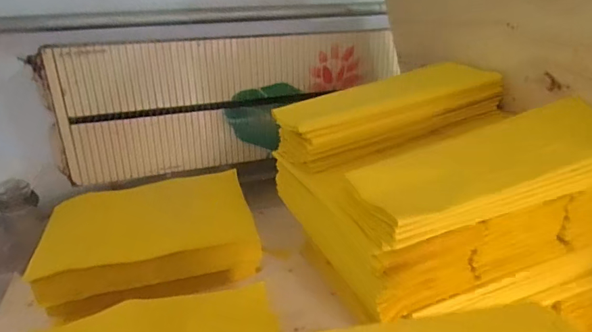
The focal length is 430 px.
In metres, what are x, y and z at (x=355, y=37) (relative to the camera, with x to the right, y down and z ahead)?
(0.147, -0.320, 1.066)

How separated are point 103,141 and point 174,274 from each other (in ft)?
1.215

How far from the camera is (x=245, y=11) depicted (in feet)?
3.252

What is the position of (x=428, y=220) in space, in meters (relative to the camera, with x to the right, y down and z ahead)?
(0.136, 0.056, 0.440)

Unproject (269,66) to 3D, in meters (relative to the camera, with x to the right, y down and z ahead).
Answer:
(-0.062, -0.236, 1.016)

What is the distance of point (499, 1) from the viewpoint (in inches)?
26.99

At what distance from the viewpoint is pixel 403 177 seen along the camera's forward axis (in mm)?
528

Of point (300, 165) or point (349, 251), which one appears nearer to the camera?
point (349, 251)

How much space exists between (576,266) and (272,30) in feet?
2.508

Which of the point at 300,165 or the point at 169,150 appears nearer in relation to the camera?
the point at 300,165

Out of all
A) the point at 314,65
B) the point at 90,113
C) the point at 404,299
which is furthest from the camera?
the point at 314,65

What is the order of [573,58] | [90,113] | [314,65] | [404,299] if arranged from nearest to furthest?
1. [404,299]
2. [573,58]
3. [90,113]
4. [314,65]

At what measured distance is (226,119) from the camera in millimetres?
1018

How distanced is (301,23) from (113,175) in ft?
1.873

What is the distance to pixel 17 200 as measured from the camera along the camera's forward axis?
2.702ft

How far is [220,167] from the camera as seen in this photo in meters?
1.055

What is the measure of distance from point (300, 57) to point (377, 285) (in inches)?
27.17

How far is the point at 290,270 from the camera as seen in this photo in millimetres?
859

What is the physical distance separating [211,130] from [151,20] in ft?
0.897

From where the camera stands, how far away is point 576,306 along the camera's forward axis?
24.64 inches

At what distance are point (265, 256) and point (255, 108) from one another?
1.175ft

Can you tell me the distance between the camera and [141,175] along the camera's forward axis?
1000 mm

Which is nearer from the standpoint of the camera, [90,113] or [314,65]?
[90,113]
